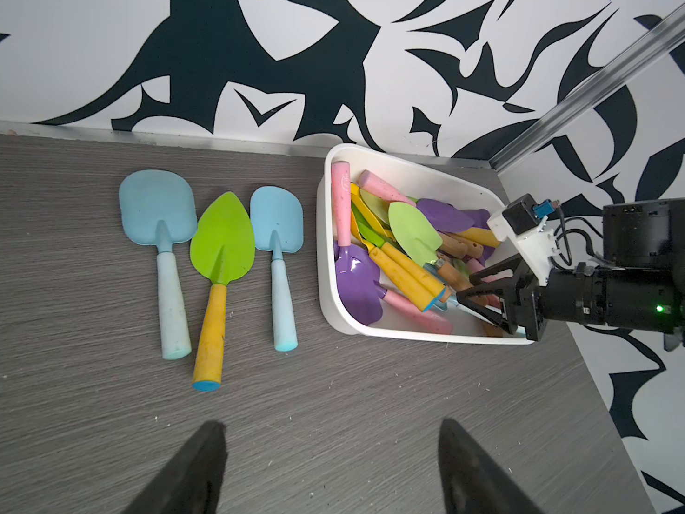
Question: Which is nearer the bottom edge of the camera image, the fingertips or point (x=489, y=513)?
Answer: Point (x=489, y=513).

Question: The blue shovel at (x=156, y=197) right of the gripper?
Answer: No.

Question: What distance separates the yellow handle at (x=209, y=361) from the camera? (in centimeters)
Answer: 29.2

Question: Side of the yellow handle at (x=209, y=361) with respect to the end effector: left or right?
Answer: left

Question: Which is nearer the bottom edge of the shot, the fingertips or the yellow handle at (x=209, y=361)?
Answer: The fingertips.

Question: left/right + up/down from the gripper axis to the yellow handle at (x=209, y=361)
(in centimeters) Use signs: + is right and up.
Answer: (-10.8, -12.1)

